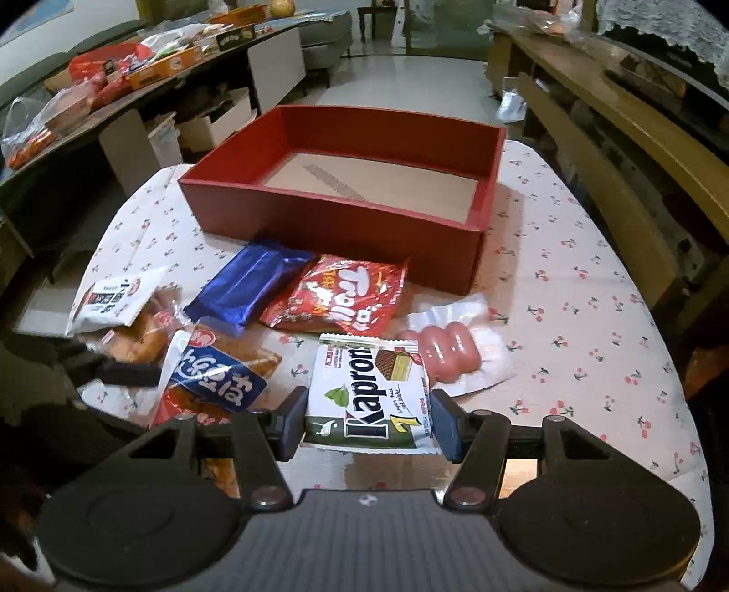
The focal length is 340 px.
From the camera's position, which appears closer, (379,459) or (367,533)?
(367,533)

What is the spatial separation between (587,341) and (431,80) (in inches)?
70.31

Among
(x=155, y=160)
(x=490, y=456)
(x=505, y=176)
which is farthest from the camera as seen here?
(x=155, y=160)

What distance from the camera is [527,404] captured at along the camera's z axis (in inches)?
8.07

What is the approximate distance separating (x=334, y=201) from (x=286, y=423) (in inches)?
6.80

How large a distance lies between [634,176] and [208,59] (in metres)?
0.924

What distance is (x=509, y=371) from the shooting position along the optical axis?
0.220 metres

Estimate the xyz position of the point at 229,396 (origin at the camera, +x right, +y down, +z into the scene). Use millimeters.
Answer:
(-83, 48, 189)

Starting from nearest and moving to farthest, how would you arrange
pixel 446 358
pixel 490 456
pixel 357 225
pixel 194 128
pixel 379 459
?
pixel 490 456 → pixel 379 459 → pixel 446 358 → pixel 357 225 → pixel 194 128

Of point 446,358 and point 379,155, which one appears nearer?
point 446,358

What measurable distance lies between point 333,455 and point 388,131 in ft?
1.113

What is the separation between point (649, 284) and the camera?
24.1cm

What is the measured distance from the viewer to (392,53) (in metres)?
1.997

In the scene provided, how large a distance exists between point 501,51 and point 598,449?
1441 mm

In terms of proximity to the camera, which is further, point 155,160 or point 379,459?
point 155,160

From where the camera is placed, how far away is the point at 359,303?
24.5 cm

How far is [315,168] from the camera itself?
38.2 cm

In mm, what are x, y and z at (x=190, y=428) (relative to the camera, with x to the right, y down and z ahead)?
(-46, 29, 76)

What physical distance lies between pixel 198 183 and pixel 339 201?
0.481 feet

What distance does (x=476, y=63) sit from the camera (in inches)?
71.11

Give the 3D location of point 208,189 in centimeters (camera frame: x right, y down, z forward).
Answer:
(-14.3, -11.5, 26.8)

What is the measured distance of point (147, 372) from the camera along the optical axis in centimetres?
19.7

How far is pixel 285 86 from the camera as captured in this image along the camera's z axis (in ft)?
3.659
